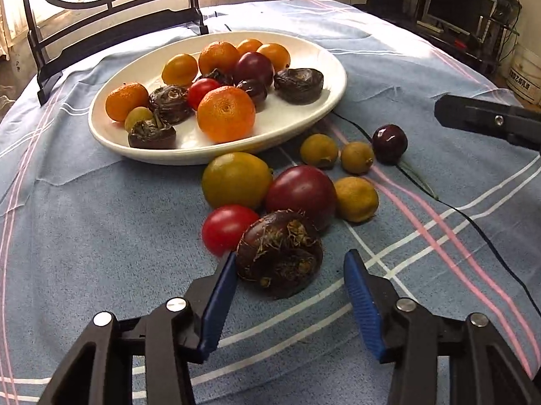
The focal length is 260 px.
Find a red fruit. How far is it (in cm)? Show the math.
Pixel: (304, 190)
Edges: (272, 183), (335, 205)
Size in the image = √((335 − 272)² + (205 − 183)²) = 67 px
Real size ≈ 3.5 cm
Distance from the camera = focal length × real size ÷ size in the image = 260 × 3.5 ÷ 67 = 13.6 cm
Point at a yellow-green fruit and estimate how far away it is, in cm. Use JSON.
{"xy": [357, 195], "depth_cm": 14.1}
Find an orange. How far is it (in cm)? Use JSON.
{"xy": [227, 113], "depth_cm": 17.0}
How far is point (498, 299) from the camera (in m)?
0.109
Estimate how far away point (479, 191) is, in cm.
17.4
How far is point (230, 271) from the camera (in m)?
0.101
